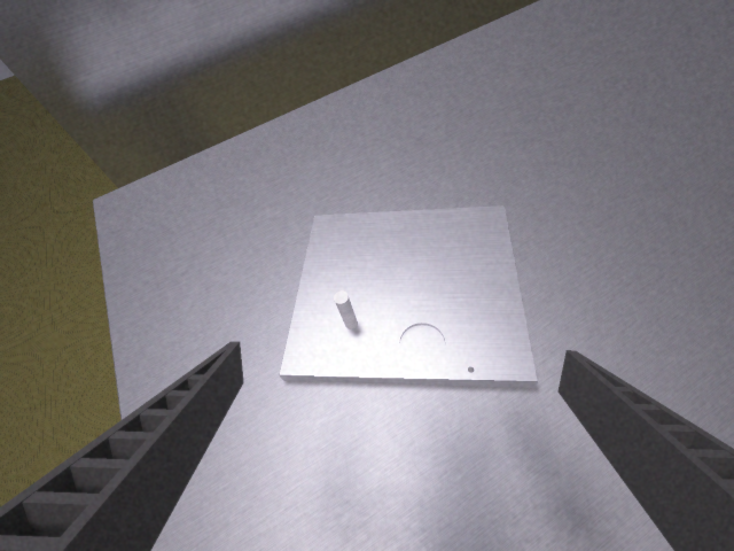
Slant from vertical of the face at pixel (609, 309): 90°
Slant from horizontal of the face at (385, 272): 0°
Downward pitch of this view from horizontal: 54°
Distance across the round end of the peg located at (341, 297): 10 mm
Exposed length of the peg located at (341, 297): 39 mm
